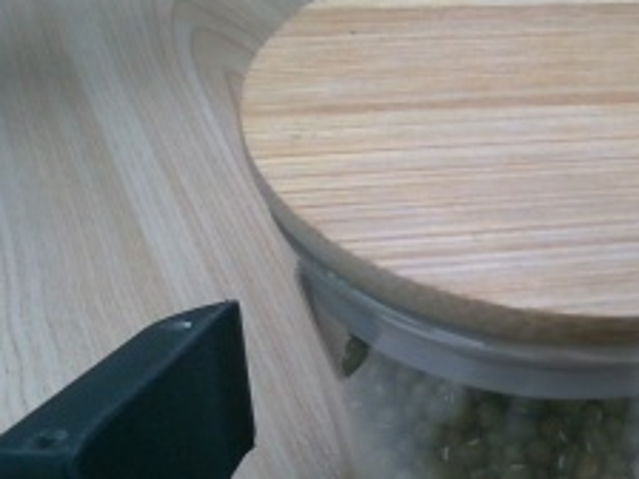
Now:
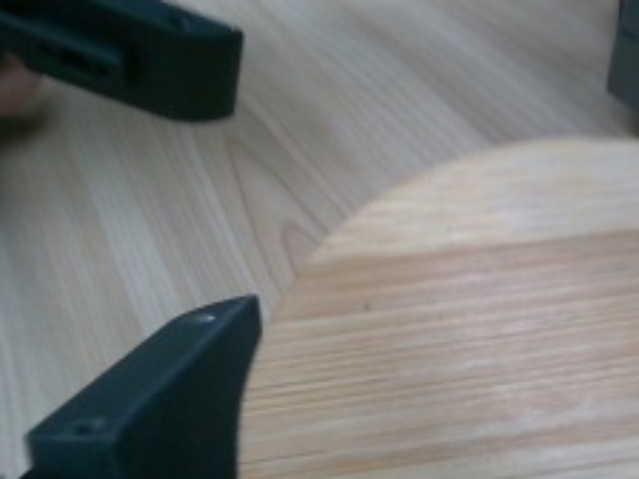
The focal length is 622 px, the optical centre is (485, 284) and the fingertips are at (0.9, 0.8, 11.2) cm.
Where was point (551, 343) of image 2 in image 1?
[504, 56]
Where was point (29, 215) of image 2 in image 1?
[34, 123]
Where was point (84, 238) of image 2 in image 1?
[85, 143]
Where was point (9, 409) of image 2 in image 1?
[7, 277]
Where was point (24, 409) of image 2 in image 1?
[21, 277]
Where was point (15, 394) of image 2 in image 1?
[13, 266]
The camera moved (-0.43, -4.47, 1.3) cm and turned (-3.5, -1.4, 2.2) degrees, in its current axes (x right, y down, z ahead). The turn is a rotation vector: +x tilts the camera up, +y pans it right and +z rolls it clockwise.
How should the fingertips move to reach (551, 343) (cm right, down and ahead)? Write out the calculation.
Same point in image 1: (504, 56)
Lens distortion: small
Without the rotation = (504, 56) rotated by (3.5, 1.4, -2.2) degrees = (510, 11)
Shift in y = 11 - 343 = -332 px
Pixels from centre = 11 - 284 = -273 px
Depth = (focal length * move down - pixels from centre * move ahead) / shift = (622 * (-4.47) - (-273) * 1.3) / (-332) = (-2780.34 - (-354.9)) / (-332) = -2425.44 / (-332) = 7.3 cm
Right of the camera = (x - centre x) * depth / focal length = (551 - 485) * 7.3 / 622 = 0.8 cm
Down from the camera = (y - centre y) * depth / focal length = (343 - 284) * 7.3 / 622 = 0.7 cm
From the fingertips = (right, down, depth) - fingertips = (0.8, 0.7, 7.3) - (0.9, 0.8, 11.2) = (-0.1, -0.1, -3.9) cm
Between the fingers? maybe
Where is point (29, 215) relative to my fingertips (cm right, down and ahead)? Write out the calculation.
Same point in image 1: (34, 123)
Lens distortion: small
Without the rotation = (34, 123) rotated by (3.5, 1.4, -2.2) degrees = (43, 102)
Shift in y = 102 - 215 = -113 px
Pixels from centre = 102 - 284 = -182 px
Depth = (focal length * move down - pixels from centre * move ahead) / shift = (622 * (-4.47) - (-182) * 1.3) / (-113) = (-2780.34 - (-236.6)) / (-113) = -2543.74 / (-113) = 22.5 cm
Right of the camera ≈ -16.7 cm
Down from the camera ≈ -2.5 cm
From the fingertips = (right, down, depth) - fingertips = (-16.7, -2.5, 22.5) - (0.9, 0.8, 11.2) = (-17.6, -3.3, 11.3) cm
Between the fingers? no
